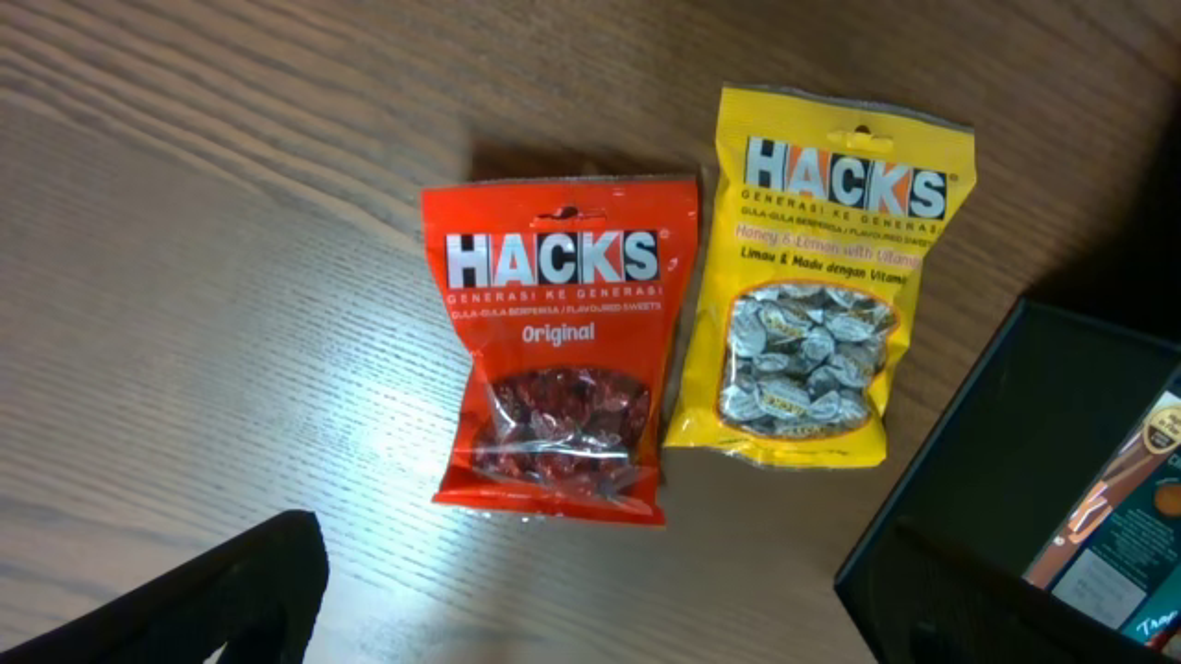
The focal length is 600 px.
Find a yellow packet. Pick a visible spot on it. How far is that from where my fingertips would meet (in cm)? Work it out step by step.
Where the fingertips would meet: pixel (588, 544), depth: about 9.5 cm
Yellow packet: pixel (846, 181), depth: about 25.3 cm
Ahead = object depth - fingertip depth = 25.3 - 9.5 = 15.8 cm
Right of the fingertips: about 10.7 cm
Down from the fingertips: about -9.8 cm
Straight-line distance = sqrt(ahead^2 + right^2 + down^2) = sqrt(15.8^2 + 10.7^2 + (-9.8)^2) = 21.5 cm
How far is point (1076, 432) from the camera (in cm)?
23.7
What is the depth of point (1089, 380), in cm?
24.0
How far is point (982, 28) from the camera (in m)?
0.25
